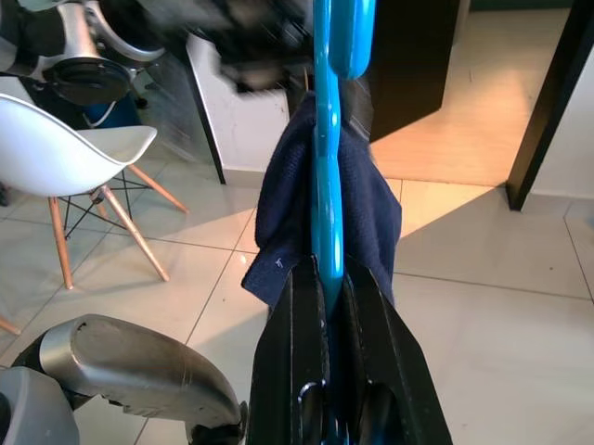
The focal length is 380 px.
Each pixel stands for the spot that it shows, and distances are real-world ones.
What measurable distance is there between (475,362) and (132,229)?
992 mm

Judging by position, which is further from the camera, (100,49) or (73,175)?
(73,175)

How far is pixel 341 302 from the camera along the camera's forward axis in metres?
0.083

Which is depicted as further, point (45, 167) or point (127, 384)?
point (45, 167)

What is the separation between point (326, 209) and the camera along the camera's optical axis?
9.0 centimetres

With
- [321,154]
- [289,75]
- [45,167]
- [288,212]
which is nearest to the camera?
[321,154]

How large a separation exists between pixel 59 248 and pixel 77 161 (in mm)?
367

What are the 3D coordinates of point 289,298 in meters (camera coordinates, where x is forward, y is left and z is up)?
(0.079, 0.002, -0.017)

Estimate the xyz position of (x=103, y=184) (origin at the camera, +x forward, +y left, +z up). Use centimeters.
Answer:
(102.9, 53.1, 8.4)

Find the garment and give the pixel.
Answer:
(372, 217)

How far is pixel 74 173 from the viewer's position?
94.2 centimetres

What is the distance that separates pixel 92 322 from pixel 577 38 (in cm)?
122.3

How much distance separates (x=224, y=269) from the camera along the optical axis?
1.247 meters

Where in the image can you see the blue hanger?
[327,167]

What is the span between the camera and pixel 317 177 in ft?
0.310

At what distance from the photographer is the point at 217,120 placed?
4.505ft

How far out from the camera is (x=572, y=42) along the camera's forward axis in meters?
0.986

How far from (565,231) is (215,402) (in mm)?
1183

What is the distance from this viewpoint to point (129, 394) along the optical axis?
398mm
